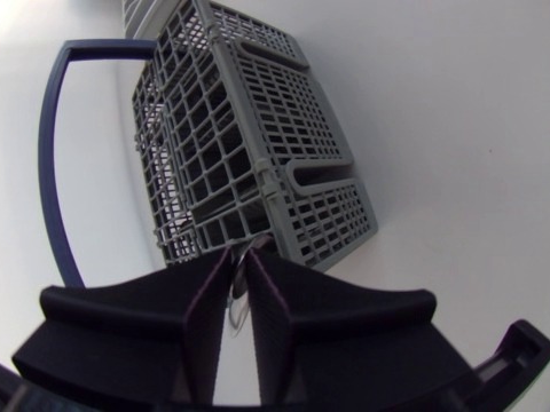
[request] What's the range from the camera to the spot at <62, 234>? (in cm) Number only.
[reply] 10.4
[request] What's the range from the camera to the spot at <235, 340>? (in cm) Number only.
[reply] 37.2
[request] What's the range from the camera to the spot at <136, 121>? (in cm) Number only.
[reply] 22.8
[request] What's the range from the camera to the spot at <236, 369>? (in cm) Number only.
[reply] 38.6
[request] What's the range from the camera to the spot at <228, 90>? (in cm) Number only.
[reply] 12.9
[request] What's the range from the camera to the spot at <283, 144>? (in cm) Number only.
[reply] 14.9
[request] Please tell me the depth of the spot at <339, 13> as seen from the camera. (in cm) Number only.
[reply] 18.8
